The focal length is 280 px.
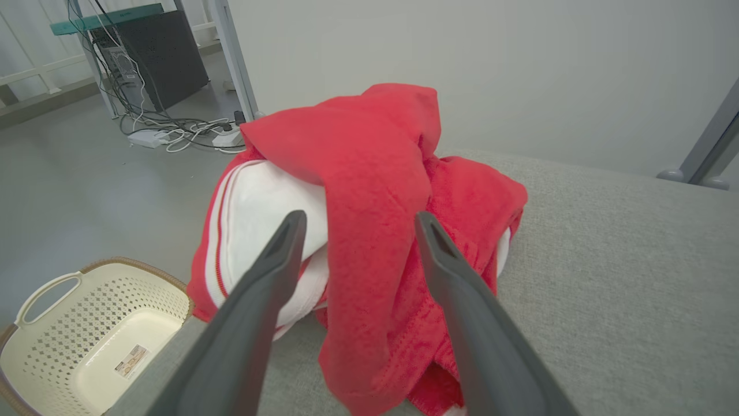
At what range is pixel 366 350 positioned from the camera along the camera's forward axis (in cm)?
12.8

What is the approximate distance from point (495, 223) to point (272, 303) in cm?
15.3

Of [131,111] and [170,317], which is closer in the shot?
[170,317]

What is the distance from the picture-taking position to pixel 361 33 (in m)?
0.595

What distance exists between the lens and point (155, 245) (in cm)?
87.5

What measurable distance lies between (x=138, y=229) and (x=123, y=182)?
38.2 cm

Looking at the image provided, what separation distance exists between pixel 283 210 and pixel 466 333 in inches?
4.57

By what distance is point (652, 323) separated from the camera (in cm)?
17.4

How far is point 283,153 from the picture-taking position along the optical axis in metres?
0.153

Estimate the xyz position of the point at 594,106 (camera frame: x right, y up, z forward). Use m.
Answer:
(0.405, 0.168, 0.496)

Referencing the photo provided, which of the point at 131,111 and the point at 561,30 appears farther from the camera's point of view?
the point at 131,111

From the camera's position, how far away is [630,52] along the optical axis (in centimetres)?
43.0

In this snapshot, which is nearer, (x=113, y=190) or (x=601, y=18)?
(x=601, y=18)

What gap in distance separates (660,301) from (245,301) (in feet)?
0.863

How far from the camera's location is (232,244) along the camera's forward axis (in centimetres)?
16.2

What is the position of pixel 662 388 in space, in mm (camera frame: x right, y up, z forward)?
(163, -105, 145)

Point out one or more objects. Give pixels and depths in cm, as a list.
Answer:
- cream perforated basket (86,329): 53.5 cm
- dark cabinet (161,51): 145.8 cm

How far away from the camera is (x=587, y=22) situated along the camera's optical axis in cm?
43.4
